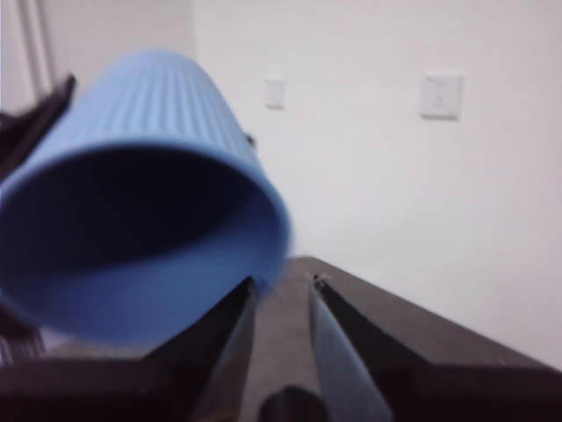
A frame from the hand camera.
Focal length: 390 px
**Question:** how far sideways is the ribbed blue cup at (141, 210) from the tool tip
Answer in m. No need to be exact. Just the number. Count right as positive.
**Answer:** -0.07

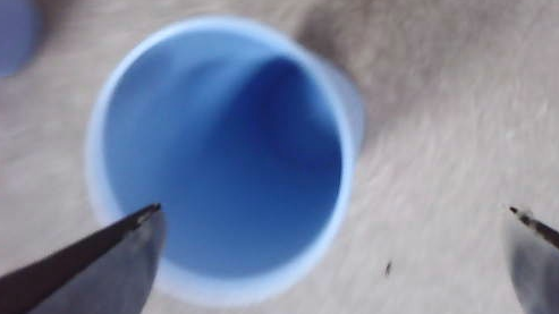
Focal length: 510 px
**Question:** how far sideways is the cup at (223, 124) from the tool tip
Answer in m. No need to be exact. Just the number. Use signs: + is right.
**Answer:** -0.05

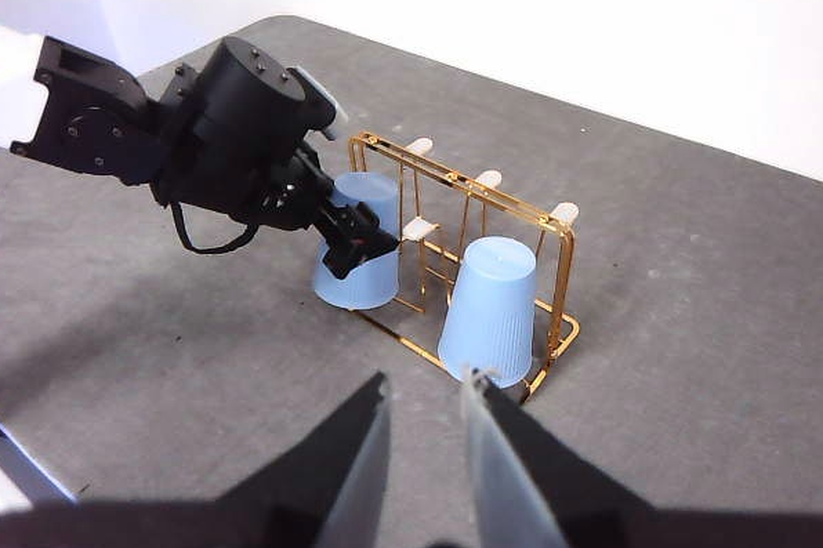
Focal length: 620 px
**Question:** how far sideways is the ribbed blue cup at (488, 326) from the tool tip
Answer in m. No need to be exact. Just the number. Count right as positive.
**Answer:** 0.04

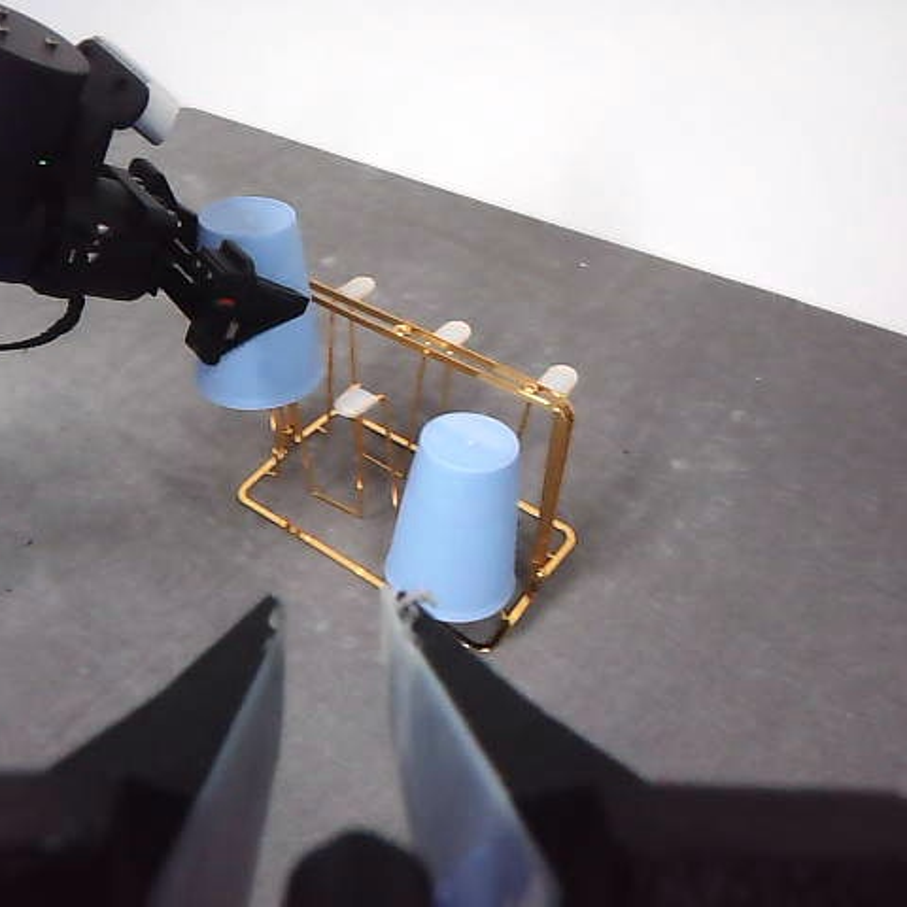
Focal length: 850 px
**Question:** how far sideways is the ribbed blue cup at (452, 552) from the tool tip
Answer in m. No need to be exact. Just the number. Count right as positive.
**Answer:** 0.06

